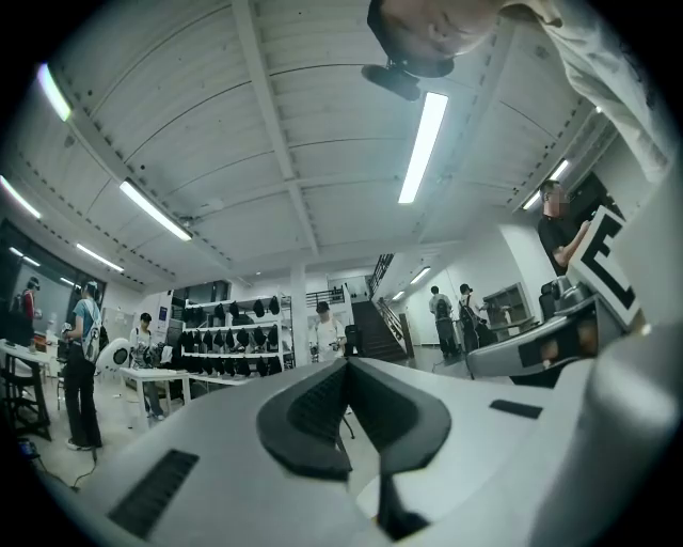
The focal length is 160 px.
In three-dimensional space, how far apart are the spot at pixel (399, 309) and the spot at pixel (433, 218)? -> The real-world distance between the spot at pixel (399, 309) and the spot at pixel (433, 218) is approximately 3.42 m.
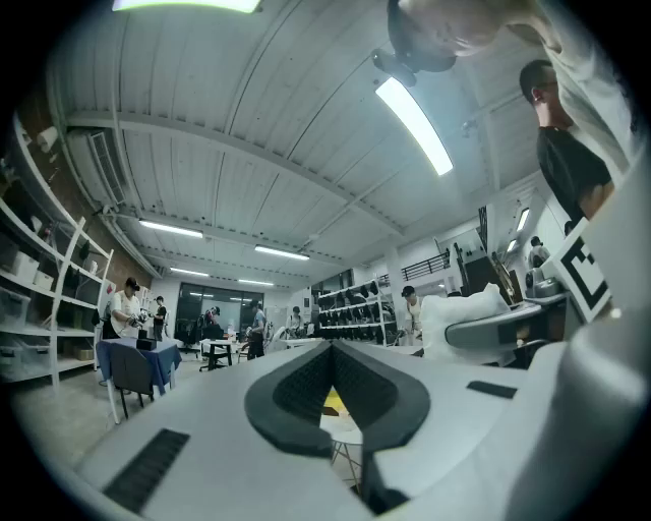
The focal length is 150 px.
In three-dimensional space, how far apart are the spot at pixel (404, 194) and the spot at pixel (278, 322)? -> The real-world distance between the spot at pixel (404, 194) and the spot at pixel (278, 322) is approximately 5.91 m.
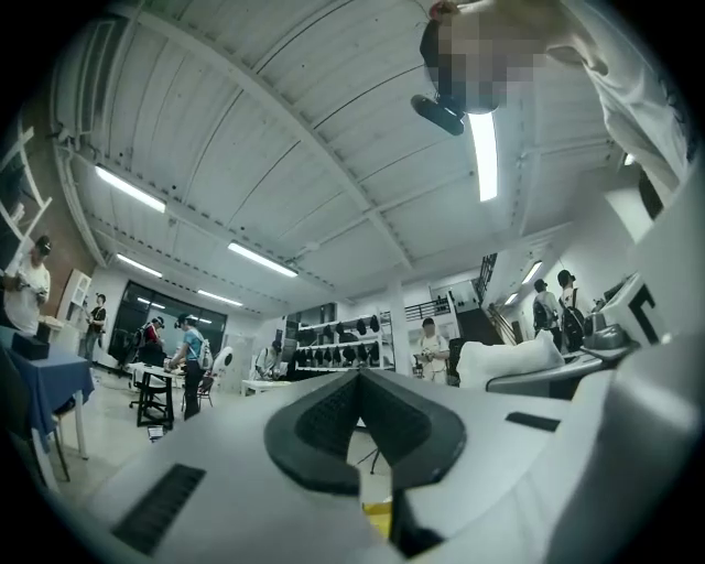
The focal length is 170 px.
In three-dimensional space, how far apart are the spot at pixel (433, 227) and the spot at pixel (323, 253)? -> The real-world distance between the spot at pixel (433, 227) and the spot at pixel (323, 253) is approximately 1.84 m.
